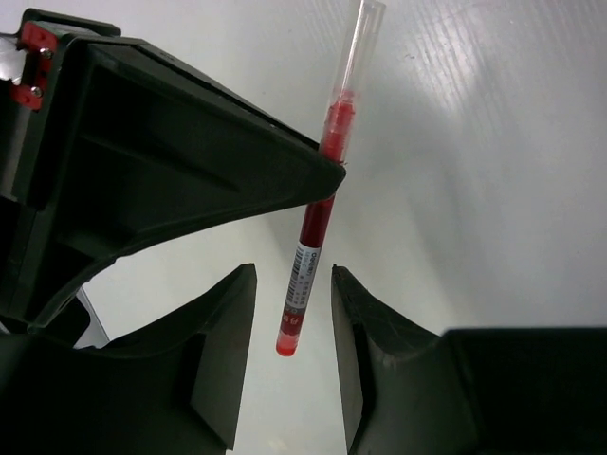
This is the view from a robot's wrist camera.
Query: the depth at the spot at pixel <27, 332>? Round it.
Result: 16 centimeters
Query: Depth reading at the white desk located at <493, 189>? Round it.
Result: 24 centimeters
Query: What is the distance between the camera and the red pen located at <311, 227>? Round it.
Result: 14 centimeters
